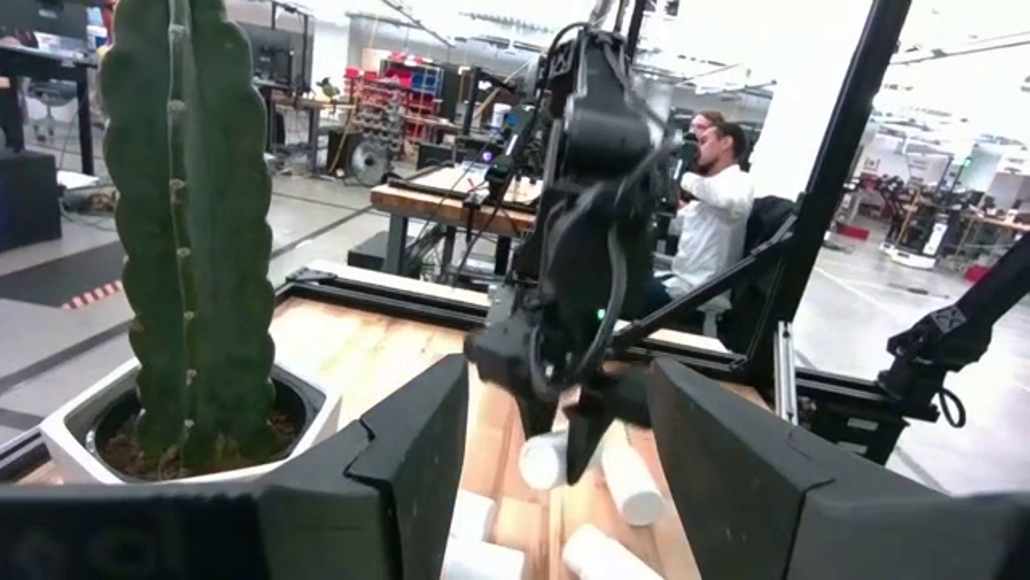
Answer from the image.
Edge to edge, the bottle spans 35 mm.
